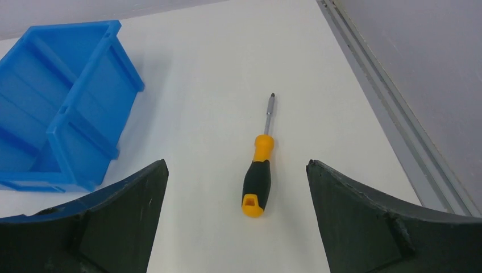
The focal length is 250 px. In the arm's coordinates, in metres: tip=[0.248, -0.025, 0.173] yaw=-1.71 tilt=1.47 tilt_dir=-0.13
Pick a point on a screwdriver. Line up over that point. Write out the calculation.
Screwdriver: pixel (258, 171)
Going straight down, the gripper lands at: (255, 229)
Error right in the picture ≈ 0.008 m
Error up in the picture ≈ 0.058 m
Picture right, in the arm's axes = (cos(yaw), sin(yaw)) = (cos(-1.71), sin(-1.71)) = (-0.139, -0.990)
Picture up, in the arm's axes = (-sin(yaw), cos(yaw)) = (0.990, -0.139)
Move = error right × picture right + error up × picture up = 0.008 × (-0.139, -0.990) + 0.058 × (0.990, -0.139) = (0.056, -0.016) m
Target = tip + move = (0.248, -0.025) + (0.056, -0.016) = (0.304, -0.041) m
Length of the move = √(0.056² + (-0.016)²) = 0.058 m
Lined up already (within 0.02 m)? 0.058 ≥ 0.02, so no
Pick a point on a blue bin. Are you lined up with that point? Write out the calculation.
Blue bin: pixel (91, 143)
Going straight down, the gripper lands at: (255, 229)
Error right in the picture ≈ -0.205 m
Error up in the picture ≈ 0.101 m
Picture right, in the arm's axes = (cos(yaw), sin(yaw)) = (cos(-1.71), sin(-1.71)) = (-0.139, -0.990)
Picture up, in the arm's axes = (-sin(yaw), cos(yaw)) = (0.990, -0.139)
Move = error right × picture right + error up × picture up = -0.205 × (-0.139, -0.990) + 0.101 × (0.990, -0.139) = (0.128, 0.189) m
Target = tip + move = (0.248, -0.025) + (0.128, 0.189) = (0.376, 0.164) m
Length of the move = √(0.128² + 0.189²) = 0.228 m
Lined up (within 0.02 m)? 0.228 ≥ 0.02, so no
